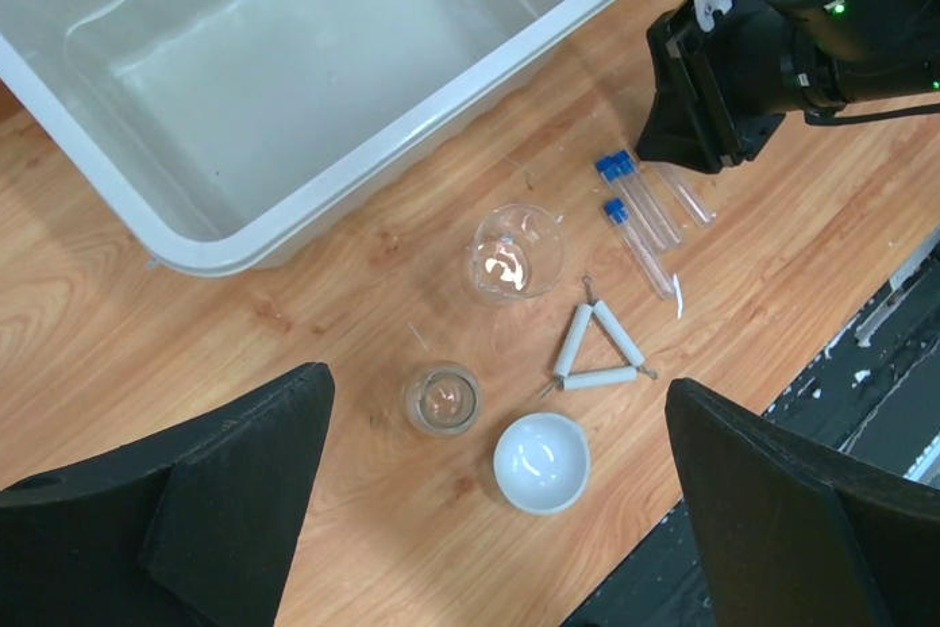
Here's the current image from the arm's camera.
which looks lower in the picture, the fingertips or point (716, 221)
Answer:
the fingertips
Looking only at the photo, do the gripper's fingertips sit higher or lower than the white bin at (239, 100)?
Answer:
lower
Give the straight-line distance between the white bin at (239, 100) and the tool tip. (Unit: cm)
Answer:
33 cm
